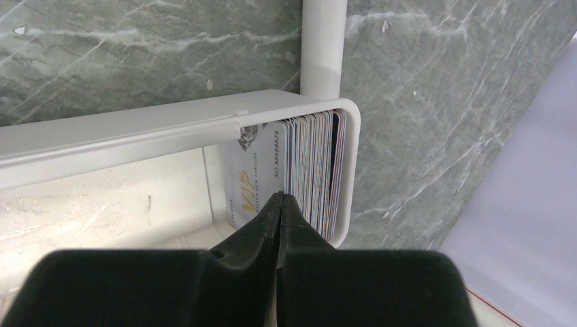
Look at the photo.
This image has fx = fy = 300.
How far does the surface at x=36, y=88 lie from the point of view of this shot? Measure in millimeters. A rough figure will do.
Approx. 125 mm
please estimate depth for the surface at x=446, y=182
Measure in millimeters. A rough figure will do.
Approx. 381 mm
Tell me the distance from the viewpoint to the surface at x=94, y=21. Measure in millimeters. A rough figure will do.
Approx. 128 mm
